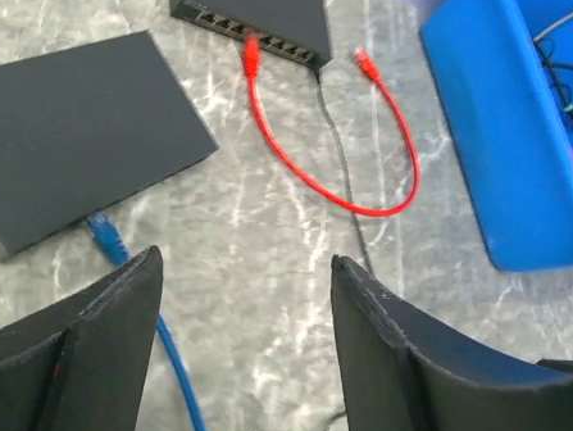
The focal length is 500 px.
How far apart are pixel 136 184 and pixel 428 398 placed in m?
0.271

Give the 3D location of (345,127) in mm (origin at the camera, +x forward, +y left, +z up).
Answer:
(497, -58, 87)

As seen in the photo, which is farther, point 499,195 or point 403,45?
point 403,45

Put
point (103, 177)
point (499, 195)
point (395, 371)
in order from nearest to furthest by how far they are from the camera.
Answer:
1. point (395, 371)
2. point (103, 177)
3. point (499, 195)

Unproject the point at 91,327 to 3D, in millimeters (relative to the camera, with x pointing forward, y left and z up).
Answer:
(91, 36, -21)

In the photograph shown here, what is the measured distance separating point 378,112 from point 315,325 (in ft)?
0.836

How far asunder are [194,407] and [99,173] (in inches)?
5.94

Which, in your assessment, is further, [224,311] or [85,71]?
[224,311]

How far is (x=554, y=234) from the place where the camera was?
0.514 meters

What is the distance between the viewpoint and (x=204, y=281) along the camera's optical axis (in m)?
0.346

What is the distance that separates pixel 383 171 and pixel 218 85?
196mm

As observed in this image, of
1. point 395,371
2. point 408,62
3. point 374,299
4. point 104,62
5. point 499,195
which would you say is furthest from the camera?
point 408,62

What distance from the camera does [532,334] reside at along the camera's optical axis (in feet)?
1.953

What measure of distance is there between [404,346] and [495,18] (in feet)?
1.851

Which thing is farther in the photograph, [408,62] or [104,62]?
[408,62]

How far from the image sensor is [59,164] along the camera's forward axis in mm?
281

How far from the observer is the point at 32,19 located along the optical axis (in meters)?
0.324

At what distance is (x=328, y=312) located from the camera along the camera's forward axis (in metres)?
0.408

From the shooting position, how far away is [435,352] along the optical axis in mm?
80

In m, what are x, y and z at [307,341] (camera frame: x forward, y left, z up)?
(0.386, -0.015, -0.096)

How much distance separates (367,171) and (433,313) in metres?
0.152

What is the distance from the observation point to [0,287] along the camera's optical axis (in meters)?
0.266

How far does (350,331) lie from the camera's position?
0.396 feet
